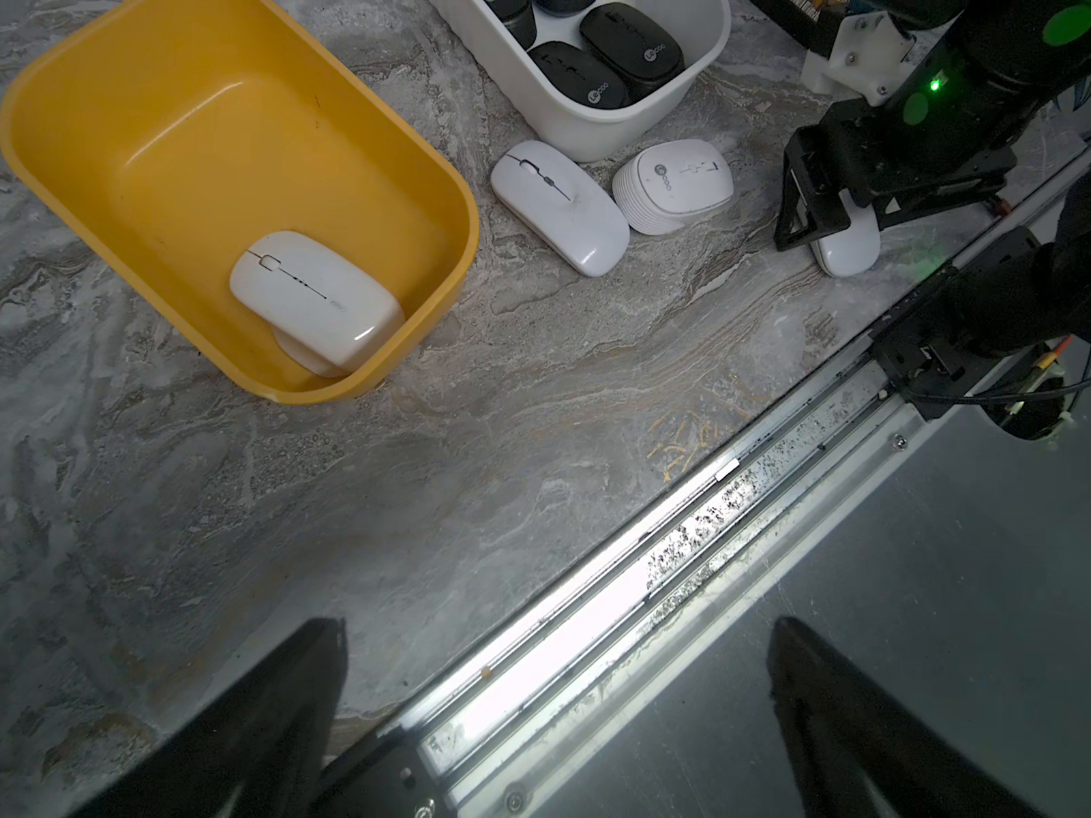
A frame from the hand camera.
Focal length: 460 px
right or left: where does the white mouse at (x=545, y=185) have to go to get to the yellow bin at (x=191, y=131)?

left

Is the white mouse at (x=545, y=185) narrow enough to fit in a gripper that opens to 20 mm? Reply YES or NO.

NO

